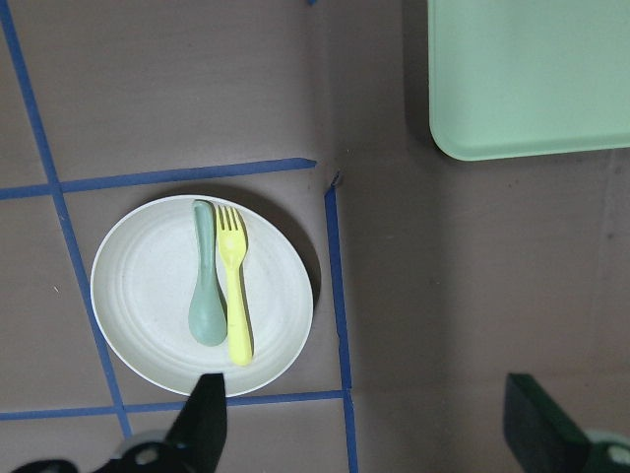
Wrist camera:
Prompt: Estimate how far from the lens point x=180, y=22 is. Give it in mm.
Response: Point x=180, y=22 sits about 382 millimeters away.

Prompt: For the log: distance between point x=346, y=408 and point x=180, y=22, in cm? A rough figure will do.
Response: Straight line: 41 centimeters.

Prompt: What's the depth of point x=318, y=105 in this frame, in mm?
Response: Estimated at 401 millimeters.

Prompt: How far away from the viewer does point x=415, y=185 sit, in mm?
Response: 420 millimeters, roughly.

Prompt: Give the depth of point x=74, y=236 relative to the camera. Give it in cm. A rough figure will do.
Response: I'd estimate 44 centimeters.

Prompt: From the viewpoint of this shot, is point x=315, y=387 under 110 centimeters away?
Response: Yes

